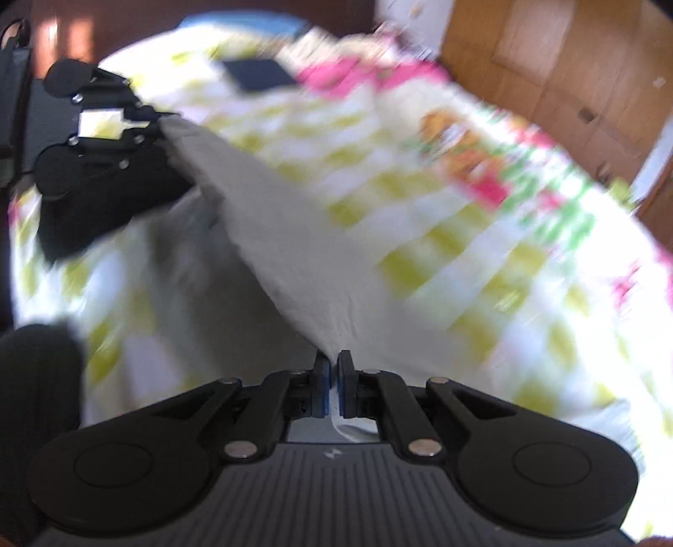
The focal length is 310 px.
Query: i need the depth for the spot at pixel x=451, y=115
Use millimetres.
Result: The depth is 706 mm.
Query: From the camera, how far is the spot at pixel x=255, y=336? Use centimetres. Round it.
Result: The depth is 27 cm.
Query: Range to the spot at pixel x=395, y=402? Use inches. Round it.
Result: Roughly 3 in.
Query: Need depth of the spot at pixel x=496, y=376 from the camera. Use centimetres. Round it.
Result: Looks like 28 cm.
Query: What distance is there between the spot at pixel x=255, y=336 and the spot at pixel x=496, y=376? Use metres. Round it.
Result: They're about 0.24 m apart.
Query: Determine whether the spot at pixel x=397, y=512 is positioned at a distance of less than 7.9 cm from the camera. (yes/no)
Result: Yes
